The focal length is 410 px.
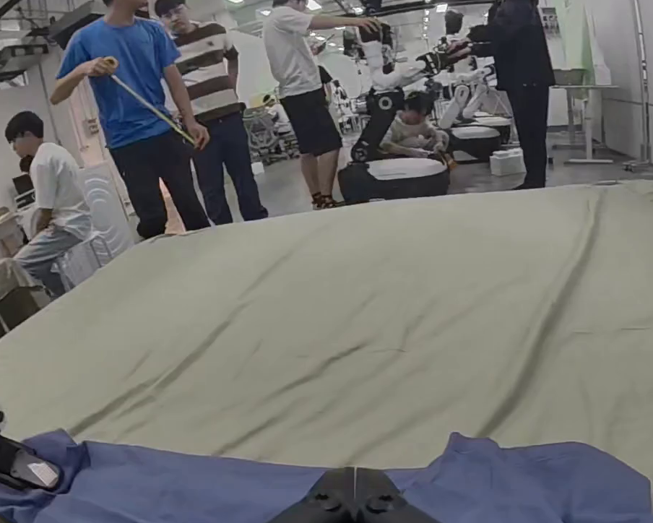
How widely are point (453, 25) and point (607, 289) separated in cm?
408.3

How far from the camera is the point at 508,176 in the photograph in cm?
320.5

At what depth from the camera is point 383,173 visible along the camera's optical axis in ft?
8.37

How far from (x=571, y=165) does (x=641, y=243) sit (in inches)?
129.37

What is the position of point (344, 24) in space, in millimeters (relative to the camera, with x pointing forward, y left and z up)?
(2244, -90, 1441)

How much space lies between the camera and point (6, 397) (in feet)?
1.89

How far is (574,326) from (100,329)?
0.84m

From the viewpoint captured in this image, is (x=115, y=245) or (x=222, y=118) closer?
(x=222, y=118)

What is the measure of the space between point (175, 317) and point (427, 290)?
0.46m

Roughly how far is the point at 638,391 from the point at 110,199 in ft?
11.00

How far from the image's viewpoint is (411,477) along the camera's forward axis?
29.8cm

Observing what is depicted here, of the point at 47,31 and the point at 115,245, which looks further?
the point at 47,31

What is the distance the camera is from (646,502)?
0.19 meters

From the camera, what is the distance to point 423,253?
0.77 metres

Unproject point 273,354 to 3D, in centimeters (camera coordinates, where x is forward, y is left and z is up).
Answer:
(54.3, 7.3, -12.4)

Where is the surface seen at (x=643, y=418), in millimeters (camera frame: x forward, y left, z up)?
(285, -294, -139)

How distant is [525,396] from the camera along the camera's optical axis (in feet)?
1.19

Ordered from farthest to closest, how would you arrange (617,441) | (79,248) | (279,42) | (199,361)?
(279,42) → (79,248) → (199,361) → (617,441)

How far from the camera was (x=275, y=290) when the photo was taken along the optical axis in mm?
749

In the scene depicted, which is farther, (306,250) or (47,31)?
(47,31)

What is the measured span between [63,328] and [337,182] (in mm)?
2204

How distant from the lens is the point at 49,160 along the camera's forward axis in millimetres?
1865

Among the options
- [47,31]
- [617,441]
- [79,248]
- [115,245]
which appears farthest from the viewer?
[47,31]
